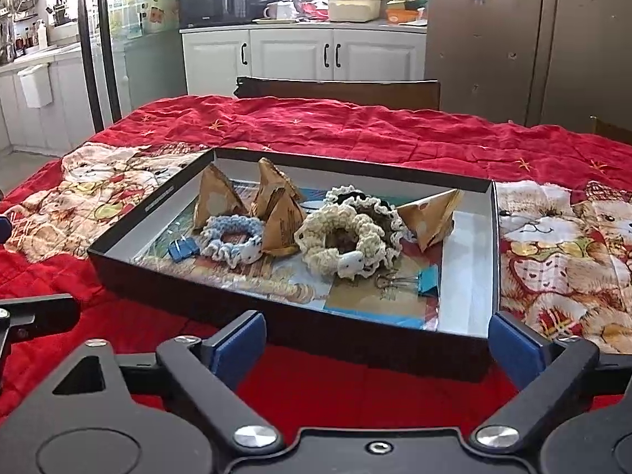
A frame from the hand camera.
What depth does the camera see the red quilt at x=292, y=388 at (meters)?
0.239 m.

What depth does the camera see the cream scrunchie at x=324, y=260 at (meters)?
0.306 m.

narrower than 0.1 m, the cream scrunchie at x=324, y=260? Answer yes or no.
Yes.

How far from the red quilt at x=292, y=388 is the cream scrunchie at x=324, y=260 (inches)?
4.0 in.

